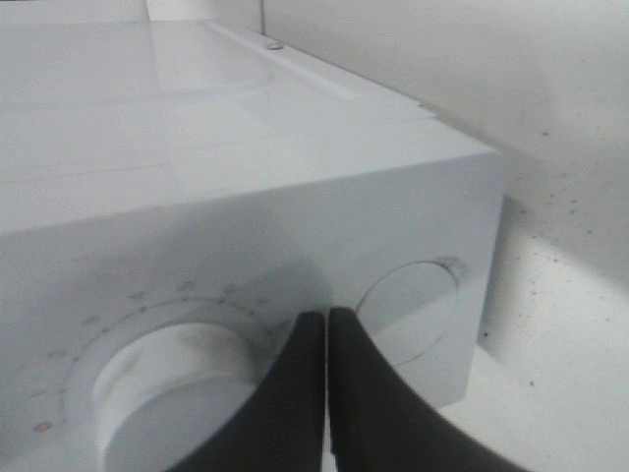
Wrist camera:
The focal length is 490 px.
(1) What depth does the camera see the round button @ (413, 306) at (mm)? Leave out the unit.
Solution: 130
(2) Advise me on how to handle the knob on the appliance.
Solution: Grip it around its sides and turn it gently, without pulling on it.
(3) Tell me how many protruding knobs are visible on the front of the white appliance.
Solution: There is one protruding knob visible.
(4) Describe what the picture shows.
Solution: A close view of the corner of a white, boxy appliance on a pale surface, with a protruding round knob and a flat circular button on its front, and dark gripper fingers at the bottom edge.
